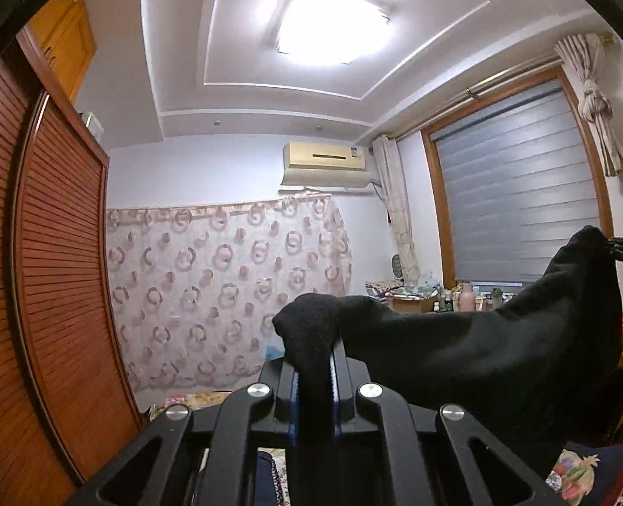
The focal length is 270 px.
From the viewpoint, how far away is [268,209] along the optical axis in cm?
234.2

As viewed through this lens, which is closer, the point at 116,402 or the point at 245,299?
the point at 116,402

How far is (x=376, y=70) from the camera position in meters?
1.596

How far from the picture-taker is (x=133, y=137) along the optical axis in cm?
180.3

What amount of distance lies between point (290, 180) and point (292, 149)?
11.79 inches

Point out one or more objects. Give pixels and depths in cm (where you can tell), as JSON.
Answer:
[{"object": "patterned curtain", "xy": [226, 293], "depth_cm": 214.6}, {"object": "blinded window", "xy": [517, 206]}, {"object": "black garment", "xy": [470, 354]}, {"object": "air conditioner", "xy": [324, 163], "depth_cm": 240.2}]

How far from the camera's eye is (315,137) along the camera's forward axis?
2586 mm

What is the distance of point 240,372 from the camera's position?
2109 mm

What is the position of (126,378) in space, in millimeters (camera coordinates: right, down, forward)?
(-944, 613, 998)

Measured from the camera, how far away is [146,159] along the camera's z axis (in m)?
1.949

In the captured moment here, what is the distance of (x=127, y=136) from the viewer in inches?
68.35

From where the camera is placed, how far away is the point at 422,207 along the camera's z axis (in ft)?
7.702

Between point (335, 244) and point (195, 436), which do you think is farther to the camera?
point (335, 244)

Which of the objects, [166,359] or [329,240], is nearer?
[166,359]

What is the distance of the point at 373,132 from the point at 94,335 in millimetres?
2719

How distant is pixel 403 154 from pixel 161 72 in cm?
228.4

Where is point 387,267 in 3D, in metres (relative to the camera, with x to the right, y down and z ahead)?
(0.828, 0.148, 2.818)

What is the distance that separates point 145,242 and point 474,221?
270.3 centimetres
